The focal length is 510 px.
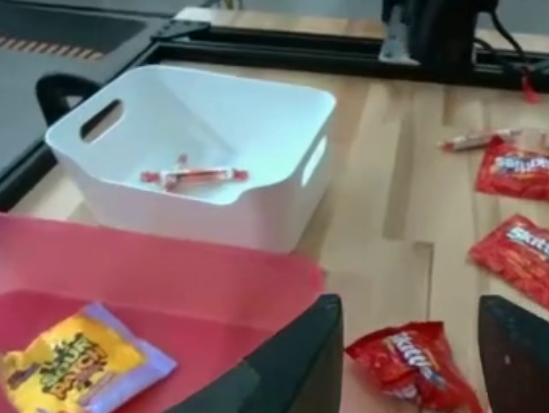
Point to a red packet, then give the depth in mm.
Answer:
(409, 368), 293 mm

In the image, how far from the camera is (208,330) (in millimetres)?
358

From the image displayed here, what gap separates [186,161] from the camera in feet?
1.644

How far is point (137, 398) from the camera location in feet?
1.062

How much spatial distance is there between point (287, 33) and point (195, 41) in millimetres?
117

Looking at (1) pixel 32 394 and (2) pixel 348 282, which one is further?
(2) pixel 348 282

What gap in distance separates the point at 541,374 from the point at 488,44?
24.82 inches

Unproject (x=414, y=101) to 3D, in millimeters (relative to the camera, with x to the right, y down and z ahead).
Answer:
(161, -121, 573)

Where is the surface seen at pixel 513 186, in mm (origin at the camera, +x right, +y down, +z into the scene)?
(215, -18, 432)

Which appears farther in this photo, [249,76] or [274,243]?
[249,76]

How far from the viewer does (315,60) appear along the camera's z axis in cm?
63.9

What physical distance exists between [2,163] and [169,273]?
2069 millimetres

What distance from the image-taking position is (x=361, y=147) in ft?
1.678

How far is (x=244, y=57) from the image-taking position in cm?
66.3

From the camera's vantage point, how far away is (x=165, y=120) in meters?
0.510

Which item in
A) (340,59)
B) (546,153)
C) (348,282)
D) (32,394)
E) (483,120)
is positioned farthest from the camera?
(340,59)

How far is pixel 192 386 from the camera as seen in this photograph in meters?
0.326

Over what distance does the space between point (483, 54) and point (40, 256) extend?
0.526 m
